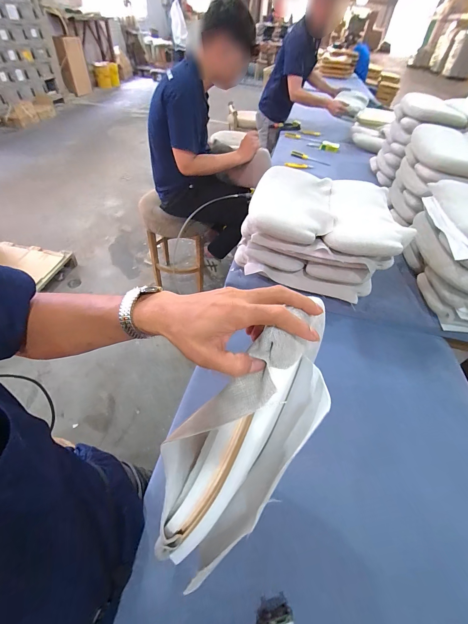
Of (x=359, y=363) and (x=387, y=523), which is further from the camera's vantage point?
(x=359, y=363)

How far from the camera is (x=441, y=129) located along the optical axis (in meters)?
1.042

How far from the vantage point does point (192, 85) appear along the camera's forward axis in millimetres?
1188

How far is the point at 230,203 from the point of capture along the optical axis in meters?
1.401

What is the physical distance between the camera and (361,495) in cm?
57.1

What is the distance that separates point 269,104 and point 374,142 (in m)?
0.927

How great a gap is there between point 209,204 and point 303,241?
783mm

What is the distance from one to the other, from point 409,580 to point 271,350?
56.6cm

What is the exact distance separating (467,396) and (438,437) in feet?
0.569

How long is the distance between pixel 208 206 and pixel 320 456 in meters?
1.212

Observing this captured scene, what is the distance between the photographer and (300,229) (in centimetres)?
74.7

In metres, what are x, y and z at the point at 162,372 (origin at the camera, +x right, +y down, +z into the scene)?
(-0.391, 0.330, 1.487)

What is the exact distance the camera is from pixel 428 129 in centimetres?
108.9

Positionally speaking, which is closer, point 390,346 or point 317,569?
point 317,569

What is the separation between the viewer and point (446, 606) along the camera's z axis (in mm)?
462

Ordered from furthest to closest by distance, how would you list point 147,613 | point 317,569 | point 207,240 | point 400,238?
point 207,240, point 400,238, point 317,569, point 147,613

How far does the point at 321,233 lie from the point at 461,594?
2.563ft

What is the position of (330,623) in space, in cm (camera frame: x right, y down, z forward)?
(16.1, 52.1, 45.4)

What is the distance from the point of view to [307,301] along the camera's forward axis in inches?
11.11

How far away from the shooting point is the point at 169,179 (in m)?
1.393

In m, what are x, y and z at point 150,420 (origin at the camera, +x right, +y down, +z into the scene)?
(-0.418, 0.545, 1.361)

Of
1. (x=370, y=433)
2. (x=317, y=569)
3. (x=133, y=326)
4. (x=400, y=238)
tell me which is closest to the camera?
(x=133, y=326)

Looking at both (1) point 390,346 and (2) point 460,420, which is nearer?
(2) point 460,420
